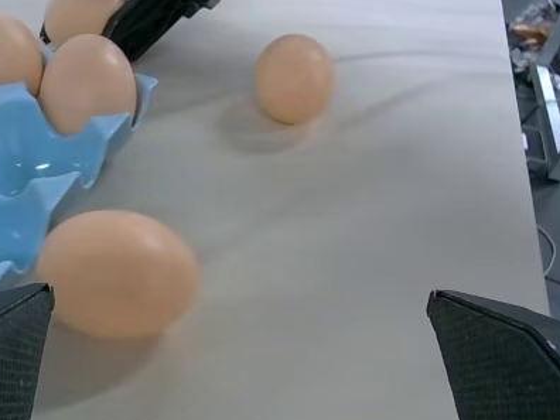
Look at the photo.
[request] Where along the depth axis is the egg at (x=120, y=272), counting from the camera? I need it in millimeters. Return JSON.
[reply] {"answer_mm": 162}
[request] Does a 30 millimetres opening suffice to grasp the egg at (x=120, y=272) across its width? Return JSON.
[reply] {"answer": false}
